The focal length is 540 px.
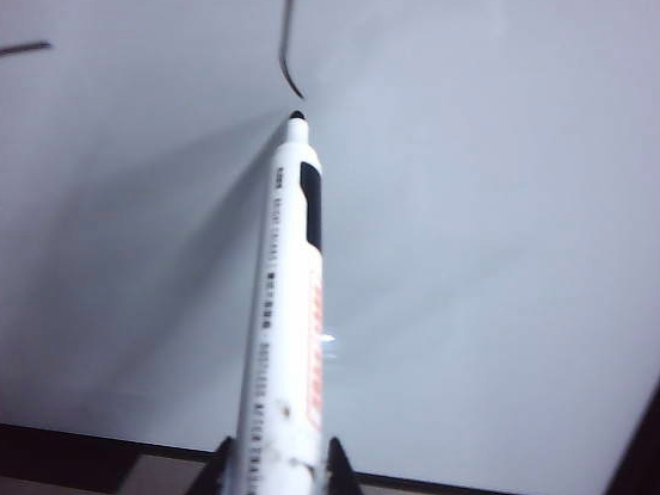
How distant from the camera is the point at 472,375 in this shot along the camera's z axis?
262 millimetres

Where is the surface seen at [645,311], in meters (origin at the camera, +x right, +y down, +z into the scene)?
(0.121, 0.025, 0.209)

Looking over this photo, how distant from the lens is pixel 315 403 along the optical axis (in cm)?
9.8

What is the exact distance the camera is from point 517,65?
14.7 cm

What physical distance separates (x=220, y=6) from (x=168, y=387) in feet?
0.794

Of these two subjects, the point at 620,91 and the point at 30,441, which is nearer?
the point at 620,91

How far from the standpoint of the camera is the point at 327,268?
0.733 ft

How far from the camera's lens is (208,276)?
241mm

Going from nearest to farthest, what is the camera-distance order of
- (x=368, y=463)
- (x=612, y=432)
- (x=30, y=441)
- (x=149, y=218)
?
(x=149, y=218)
(x=612, y=432)
(x=368, y=463)
(x=30, y=441)

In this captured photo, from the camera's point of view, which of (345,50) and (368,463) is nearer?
(345,50)

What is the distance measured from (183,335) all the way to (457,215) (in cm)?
16.2

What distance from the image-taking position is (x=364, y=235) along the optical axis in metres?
0.205

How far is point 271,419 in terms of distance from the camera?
0.092m

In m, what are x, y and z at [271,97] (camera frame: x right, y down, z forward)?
(-0.018, -0.047, 0.168)

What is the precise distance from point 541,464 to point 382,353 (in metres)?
0.133

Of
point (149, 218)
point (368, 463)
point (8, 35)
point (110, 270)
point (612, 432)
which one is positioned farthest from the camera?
point (368, 463)

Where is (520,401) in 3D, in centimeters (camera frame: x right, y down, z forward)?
(9.5, 7.6, 27.1)

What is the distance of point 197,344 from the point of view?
0.285 meters

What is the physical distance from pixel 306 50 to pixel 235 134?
4.0 cm

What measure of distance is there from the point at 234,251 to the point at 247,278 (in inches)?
0.69

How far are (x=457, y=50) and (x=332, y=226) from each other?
0.266 feet

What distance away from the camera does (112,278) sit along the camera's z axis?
25.5 centimetres

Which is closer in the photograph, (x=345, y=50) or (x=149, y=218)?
(x=345, y=50)
